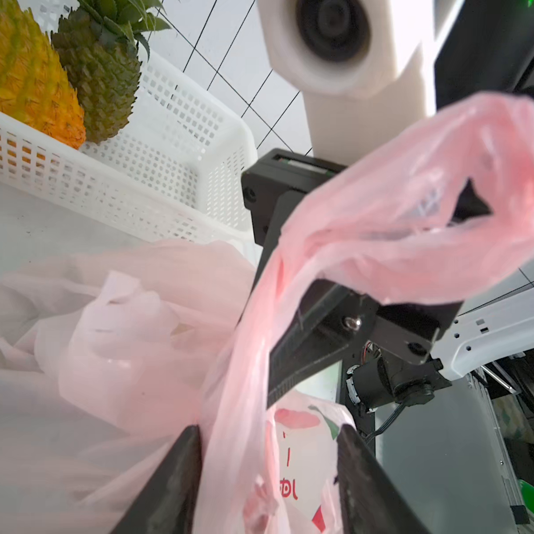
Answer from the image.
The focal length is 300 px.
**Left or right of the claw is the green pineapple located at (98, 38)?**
Confirmed: left.

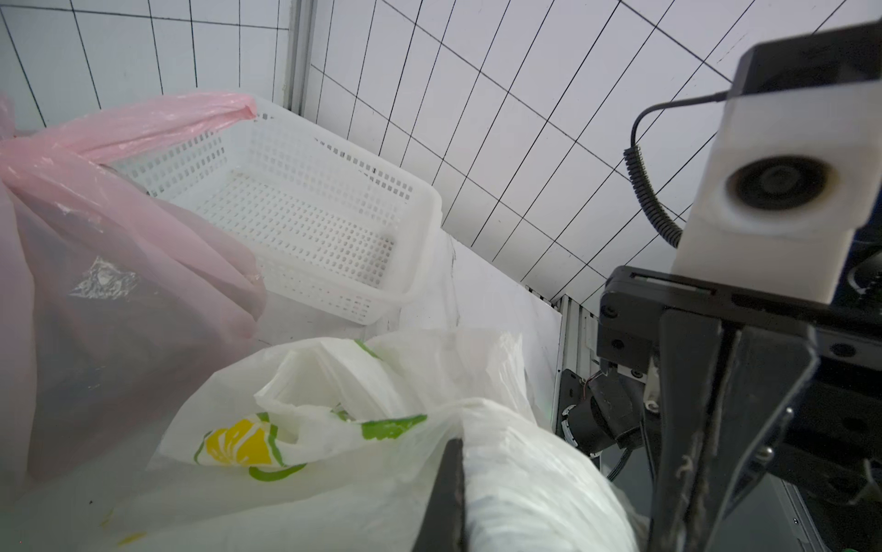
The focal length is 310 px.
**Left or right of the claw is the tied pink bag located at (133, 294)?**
Confirmed: left.

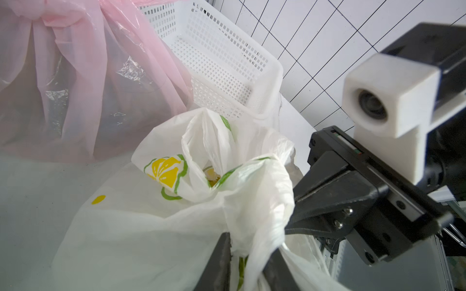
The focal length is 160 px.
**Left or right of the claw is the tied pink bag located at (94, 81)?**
Confirmed: left.

